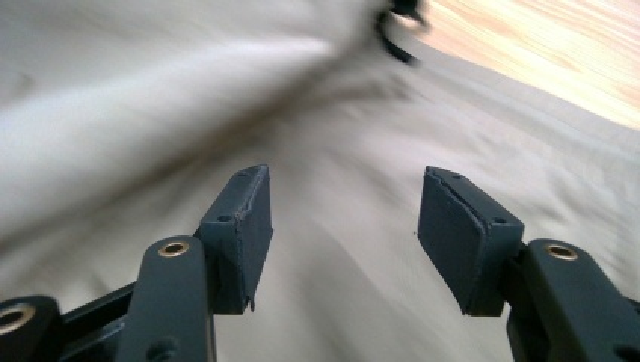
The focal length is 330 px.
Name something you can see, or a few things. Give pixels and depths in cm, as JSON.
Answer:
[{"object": "black drawstring", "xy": [399, 53], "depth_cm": 22.6}, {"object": "shorts", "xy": [340, 136], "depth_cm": 18.3}]

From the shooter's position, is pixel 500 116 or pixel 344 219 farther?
pixel 500 116

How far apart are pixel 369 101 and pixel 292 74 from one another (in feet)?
0.17

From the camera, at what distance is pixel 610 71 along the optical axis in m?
0.23

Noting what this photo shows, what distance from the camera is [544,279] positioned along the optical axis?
61 millimetres

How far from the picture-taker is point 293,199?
0.519 ft

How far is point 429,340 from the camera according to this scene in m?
0.13

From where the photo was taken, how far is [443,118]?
0.639ft

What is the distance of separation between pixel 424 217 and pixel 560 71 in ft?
0.67

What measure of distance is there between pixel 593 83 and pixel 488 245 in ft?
0.74

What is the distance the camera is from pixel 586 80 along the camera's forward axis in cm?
22.1

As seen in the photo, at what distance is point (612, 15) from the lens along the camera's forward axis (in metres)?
0.27

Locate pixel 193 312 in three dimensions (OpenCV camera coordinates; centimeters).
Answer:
(-2.0, 2.1, 5.3)

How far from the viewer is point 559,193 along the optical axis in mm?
168

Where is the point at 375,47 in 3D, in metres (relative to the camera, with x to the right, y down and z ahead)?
(0.040, -0.094, 0.228)

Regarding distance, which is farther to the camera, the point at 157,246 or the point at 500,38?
the point at 500,38

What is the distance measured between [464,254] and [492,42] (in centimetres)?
21.8

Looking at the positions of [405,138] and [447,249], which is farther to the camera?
[405,138]
